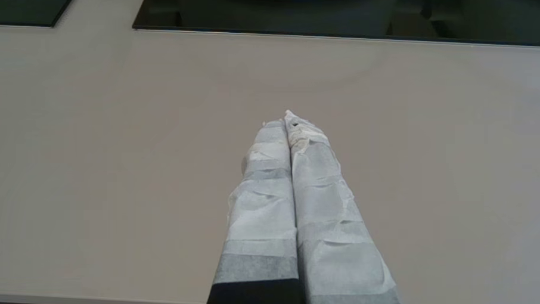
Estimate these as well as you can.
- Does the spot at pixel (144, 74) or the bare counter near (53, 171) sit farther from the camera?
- Between the spot at pixel (144, 74) and the bare counter near (53, 171), the more distant from the lens is the spot at pixel (144, 74).
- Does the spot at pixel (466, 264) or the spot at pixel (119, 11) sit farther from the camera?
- Between the spot at pixel (466, 264) and the spot at pixel (119, 11), the more distant from the lens is the spot at pixel (119, 11).
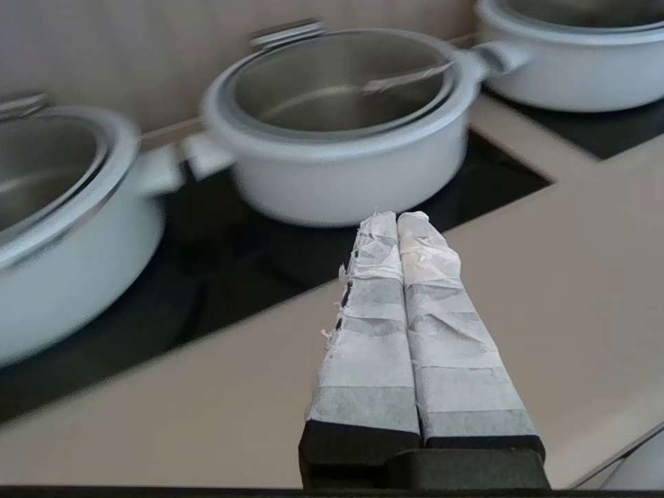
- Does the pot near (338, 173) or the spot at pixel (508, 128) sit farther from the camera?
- Between the pot near (338, 173) and the spot at pixel (508, 128), the more distant from the lens is the spot at pixel (508, 128).
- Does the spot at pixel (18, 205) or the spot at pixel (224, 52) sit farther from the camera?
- Between the spot at pixel (18, 205) and the spot at pixel (224, 52), the more distant from the lens is the spot at pixel (224, 52).
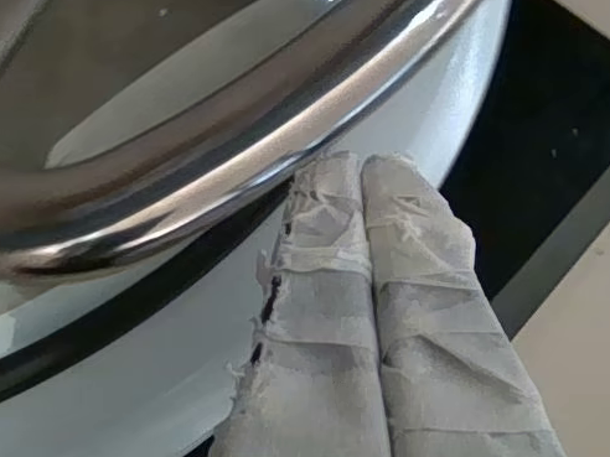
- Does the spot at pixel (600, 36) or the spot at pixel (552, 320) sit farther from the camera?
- Between the spot at pixel (600, 36) and the spot at pixel (552, 320), the more distant from the lens is the spot at pixel (600, 36).
